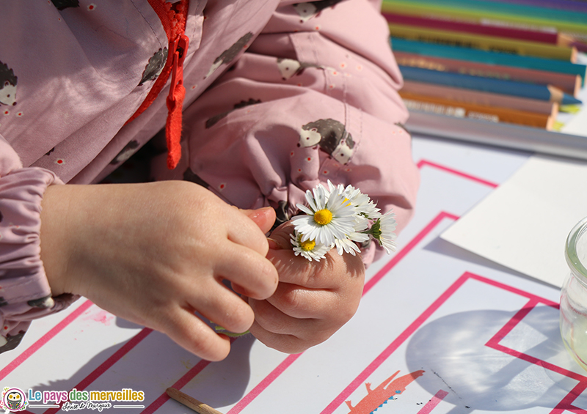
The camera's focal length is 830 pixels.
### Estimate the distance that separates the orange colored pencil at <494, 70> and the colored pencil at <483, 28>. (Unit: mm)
around 37 mm

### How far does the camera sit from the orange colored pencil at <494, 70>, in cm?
around 38.5 cm

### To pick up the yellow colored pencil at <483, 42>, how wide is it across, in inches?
around 0.3 in

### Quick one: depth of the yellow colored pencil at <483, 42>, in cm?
around 40.4 cm

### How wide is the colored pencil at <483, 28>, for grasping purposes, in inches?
around 0.2 in

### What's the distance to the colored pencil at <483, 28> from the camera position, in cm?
around 41.2 cm

